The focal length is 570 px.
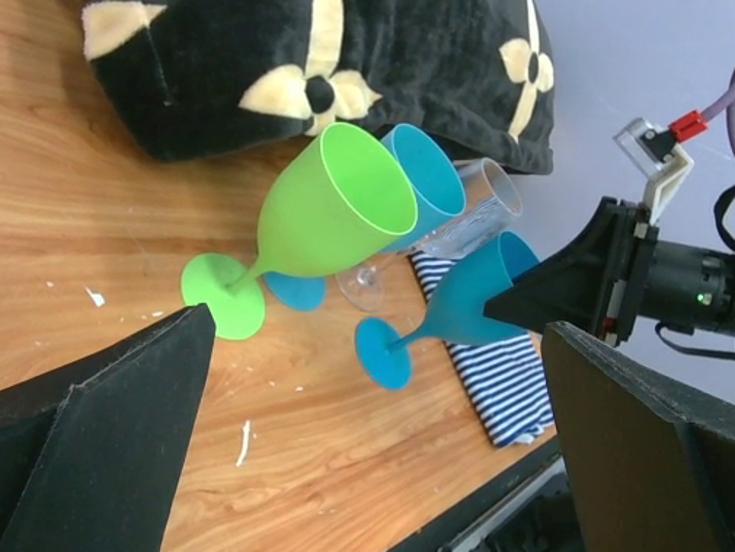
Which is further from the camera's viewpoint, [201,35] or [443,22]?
[443,22]

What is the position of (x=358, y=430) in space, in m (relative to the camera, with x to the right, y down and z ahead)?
(-0.007, 0.129, 0.481)

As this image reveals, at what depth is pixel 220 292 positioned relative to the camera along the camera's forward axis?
439 mm

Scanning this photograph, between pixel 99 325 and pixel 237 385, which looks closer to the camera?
pixel 99 325

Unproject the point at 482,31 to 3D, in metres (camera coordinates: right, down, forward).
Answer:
(0.118, -0.250, 0.570)

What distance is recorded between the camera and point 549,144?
2.625 feet

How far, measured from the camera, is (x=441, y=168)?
0.459 metres

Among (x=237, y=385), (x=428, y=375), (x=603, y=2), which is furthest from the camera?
(x=603, y=2)

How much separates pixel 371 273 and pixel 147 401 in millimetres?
480

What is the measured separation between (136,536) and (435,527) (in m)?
0.435

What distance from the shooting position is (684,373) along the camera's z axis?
0.784 m

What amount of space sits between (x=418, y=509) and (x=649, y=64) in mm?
692

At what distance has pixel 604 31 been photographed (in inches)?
32.69

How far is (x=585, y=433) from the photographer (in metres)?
0.117

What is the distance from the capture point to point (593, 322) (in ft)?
1.273

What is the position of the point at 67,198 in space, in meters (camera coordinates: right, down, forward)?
(-0.205, -0.053, 0.388)

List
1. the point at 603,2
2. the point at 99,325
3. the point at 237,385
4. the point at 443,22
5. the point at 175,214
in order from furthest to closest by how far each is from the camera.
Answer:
the point at 603,2 → the point at 443,22 → the point at 175,214 → the point at 237,385 → the point at 99,325

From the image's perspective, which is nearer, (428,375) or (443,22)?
(443,22)

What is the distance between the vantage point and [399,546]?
17.92 inches

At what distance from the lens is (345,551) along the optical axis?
0.414 metres

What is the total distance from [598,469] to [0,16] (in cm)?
49.9

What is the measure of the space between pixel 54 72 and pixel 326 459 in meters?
0.362

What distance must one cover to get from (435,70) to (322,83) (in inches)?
6.01
